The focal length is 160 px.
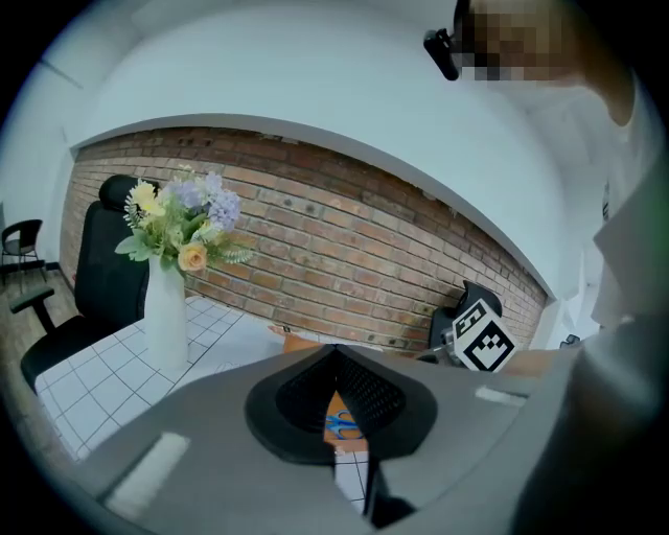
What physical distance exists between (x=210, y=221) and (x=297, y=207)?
1.268 ft

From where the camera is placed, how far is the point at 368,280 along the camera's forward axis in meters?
0.593

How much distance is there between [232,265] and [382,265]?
565mm

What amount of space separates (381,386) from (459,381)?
3.6 cm

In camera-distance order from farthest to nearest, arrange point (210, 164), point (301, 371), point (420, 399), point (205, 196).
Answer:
point (210, 164)
point (205, 196)
point (301, 371)
point (420, 399)

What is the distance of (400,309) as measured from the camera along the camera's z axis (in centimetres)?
62.4

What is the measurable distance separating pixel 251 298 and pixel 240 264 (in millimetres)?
131

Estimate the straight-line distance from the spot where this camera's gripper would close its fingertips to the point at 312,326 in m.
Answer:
0.517

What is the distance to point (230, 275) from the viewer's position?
1.745 feet

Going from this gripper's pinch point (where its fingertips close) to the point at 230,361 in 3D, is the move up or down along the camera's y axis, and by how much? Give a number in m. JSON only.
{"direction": "down", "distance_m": 0.175}

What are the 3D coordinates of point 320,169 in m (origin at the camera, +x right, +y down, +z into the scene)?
(-0.048, -0.360, 0.528)

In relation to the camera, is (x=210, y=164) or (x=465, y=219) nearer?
(x=210, y=164)

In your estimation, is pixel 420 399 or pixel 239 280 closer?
pixel 420 399

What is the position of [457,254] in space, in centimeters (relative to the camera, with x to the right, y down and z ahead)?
(58.4, -6.0, 63.3)

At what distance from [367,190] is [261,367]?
0.616 m

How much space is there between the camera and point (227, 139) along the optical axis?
469mm

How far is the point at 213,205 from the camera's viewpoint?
0.592 feet

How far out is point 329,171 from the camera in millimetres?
533

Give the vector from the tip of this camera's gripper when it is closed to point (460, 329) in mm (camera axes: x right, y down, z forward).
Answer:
(165, 32, 63)

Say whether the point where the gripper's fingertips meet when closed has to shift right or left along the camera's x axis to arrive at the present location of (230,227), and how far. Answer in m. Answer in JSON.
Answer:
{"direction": "left", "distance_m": 0.160}

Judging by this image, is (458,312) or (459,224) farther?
(459,224)

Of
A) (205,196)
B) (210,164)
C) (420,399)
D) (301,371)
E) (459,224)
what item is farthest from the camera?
(459,224)

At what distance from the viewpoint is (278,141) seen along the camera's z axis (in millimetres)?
497

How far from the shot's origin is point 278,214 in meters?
0.531

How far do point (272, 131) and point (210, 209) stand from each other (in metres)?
0.472

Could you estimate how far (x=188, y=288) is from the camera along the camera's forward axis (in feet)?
1.688

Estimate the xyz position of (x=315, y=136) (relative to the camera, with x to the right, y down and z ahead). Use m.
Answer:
(-0.059, -0.427, 0.427)
